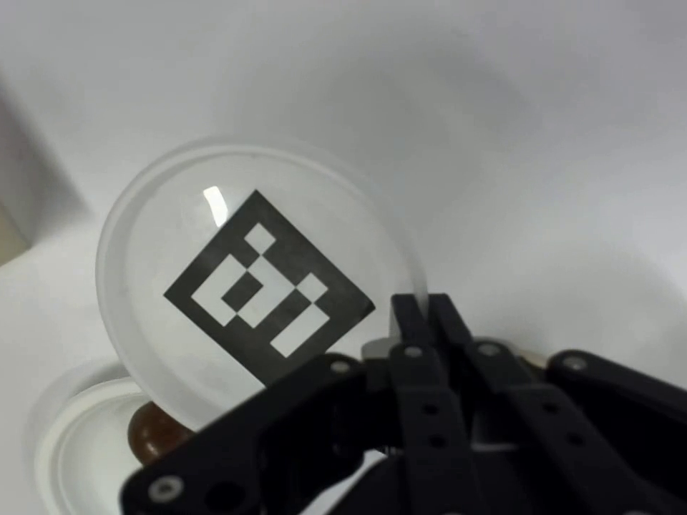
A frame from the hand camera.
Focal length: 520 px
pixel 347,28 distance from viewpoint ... 0.227 meters
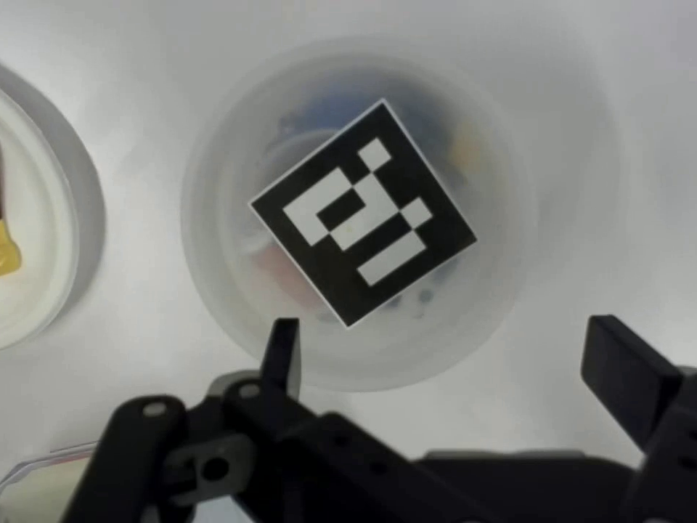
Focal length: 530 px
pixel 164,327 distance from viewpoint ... 0.287 meters
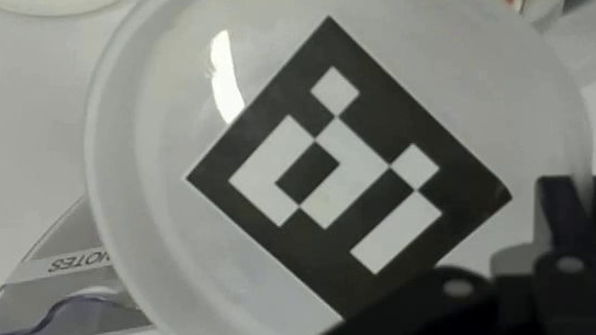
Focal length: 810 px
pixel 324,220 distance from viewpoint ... 0.200 meters
